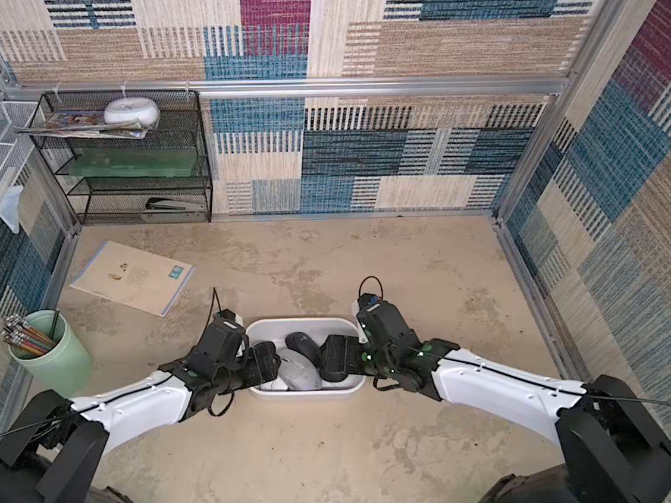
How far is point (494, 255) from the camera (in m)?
1.147
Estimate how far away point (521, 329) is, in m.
1.003
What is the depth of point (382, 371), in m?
0.739
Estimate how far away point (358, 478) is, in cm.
81.6
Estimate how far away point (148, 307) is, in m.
1.049
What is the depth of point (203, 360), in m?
0.705
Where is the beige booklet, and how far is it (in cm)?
(140, 280), 109.7 cm
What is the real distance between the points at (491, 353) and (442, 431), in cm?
21.1
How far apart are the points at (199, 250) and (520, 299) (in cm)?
78.7
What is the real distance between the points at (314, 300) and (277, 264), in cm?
13.8
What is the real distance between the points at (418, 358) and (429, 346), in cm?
2.5
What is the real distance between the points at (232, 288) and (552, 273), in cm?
76.0
